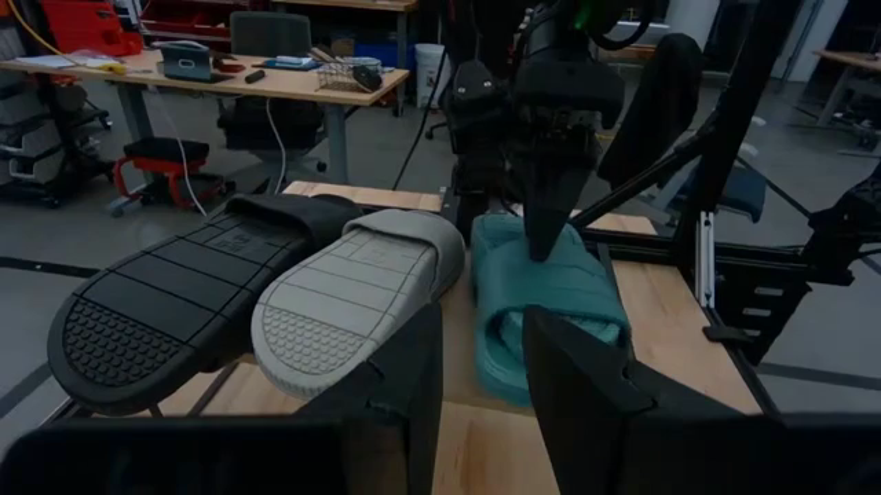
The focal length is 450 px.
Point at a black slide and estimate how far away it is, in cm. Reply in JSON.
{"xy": [152, 323], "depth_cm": 27.9}
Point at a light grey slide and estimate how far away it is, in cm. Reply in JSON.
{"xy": [335, 307], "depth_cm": 30.9}
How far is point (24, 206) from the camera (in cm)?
271.5
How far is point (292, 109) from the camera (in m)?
2.564
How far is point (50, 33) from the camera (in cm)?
237.6
